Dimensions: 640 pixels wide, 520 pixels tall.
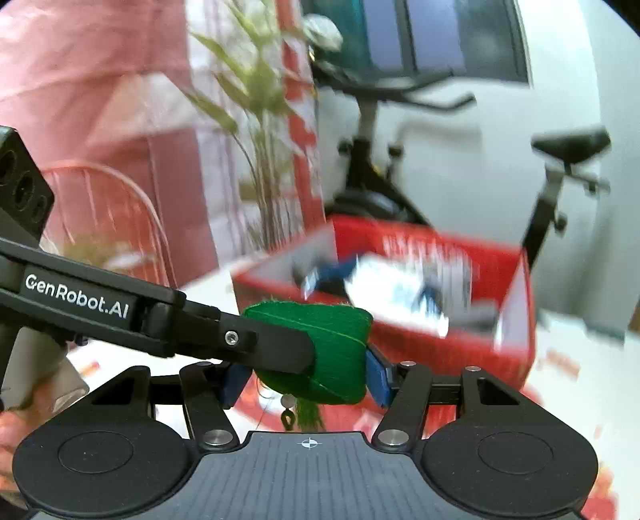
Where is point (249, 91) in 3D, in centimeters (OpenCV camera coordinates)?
(-13.3, -43.6, 58.2)

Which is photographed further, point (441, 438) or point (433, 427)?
point (433, 427)

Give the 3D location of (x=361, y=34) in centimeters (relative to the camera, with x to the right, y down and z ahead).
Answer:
(26.1, -116.5, 104.5)

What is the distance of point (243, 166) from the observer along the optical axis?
0.635m

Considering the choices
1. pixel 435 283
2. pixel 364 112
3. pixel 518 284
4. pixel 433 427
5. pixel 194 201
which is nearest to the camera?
pixel 433 427

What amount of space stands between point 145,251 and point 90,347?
206mm

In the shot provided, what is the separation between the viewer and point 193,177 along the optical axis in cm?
54.2

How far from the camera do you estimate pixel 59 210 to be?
0.342 meters

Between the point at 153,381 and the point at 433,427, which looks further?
the point at 433,427

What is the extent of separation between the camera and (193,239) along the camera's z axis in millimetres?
583

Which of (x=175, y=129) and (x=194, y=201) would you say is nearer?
(x=175, y=129)

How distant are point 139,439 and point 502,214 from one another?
115.5 cm

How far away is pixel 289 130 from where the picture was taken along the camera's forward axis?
28.06 inches

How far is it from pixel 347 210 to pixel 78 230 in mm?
793

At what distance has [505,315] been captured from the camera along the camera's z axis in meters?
0.317

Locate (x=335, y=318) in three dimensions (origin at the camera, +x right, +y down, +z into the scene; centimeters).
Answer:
(1.3, 1.7, 13.1)

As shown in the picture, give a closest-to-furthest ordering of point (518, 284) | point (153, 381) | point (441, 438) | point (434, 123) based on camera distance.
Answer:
point (441, 438), point (153, 381), point (518, 284), point (434, 123)

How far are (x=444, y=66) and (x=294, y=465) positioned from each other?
135.3 centimetres

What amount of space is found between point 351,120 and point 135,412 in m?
1.281

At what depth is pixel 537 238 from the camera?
24.68 inches

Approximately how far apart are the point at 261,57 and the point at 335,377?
74.3 cm

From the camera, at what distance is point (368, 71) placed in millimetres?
1109

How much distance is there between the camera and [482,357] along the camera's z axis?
18.6 centimetres
